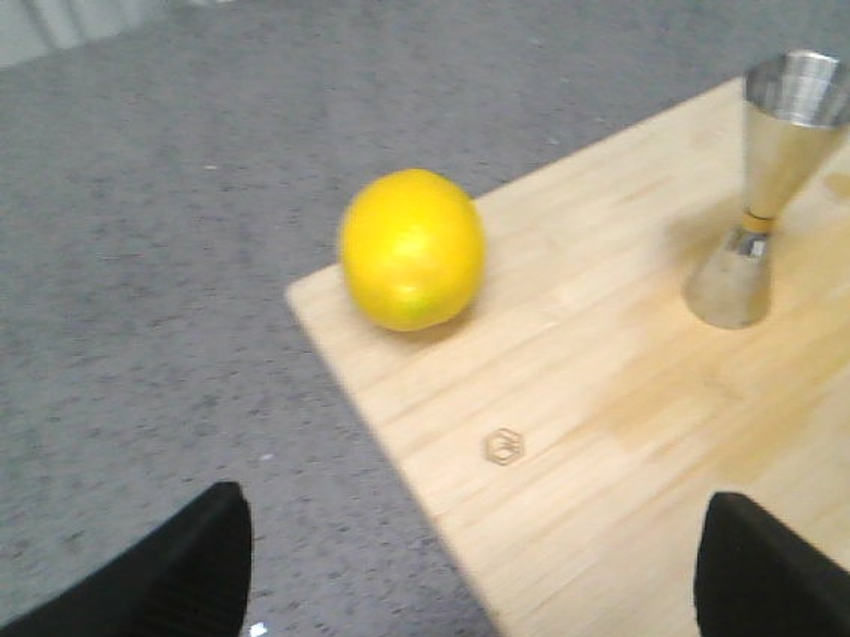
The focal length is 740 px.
Q: Toward which side of the photo does the lemon have to be moved to sit in line with the gripper?
A: right
Q: Could you work out how the lemon at x=410, y=228 must move to reach the jigger at x=805, y=97, in terms of the camera's left/right, up/down and forward/back? [cm]
A: right: 15.2 cm, up: 4.7 cm, back: 1.8 cm
